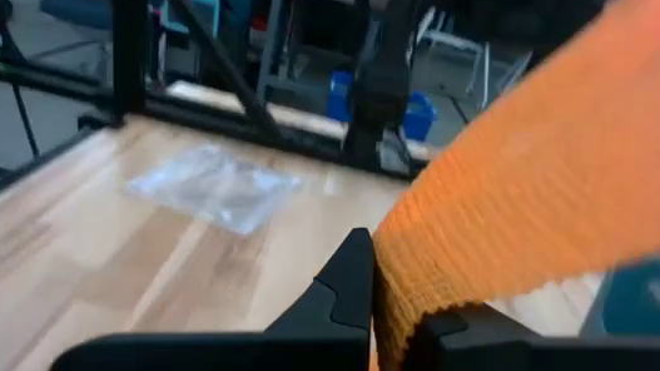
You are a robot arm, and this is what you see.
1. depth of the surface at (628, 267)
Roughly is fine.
I'd estimate 35 centimeters.
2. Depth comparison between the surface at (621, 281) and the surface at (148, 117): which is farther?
The surface at (148, 117), by depth.
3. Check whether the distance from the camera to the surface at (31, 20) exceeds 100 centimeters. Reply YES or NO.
YES.
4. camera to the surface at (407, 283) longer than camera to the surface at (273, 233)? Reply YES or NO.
NO.
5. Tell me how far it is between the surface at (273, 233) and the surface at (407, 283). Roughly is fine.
Close to 38 centimeters.
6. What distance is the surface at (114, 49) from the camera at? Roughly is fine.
That's 57 centimeters.
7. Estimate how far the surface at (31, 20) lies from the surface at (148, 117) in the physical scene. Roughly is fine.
Somewhere around 318 centimeters.
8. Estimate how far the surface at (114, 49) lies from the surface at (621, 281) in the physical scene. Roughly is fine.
Approximately 66 centimeters.
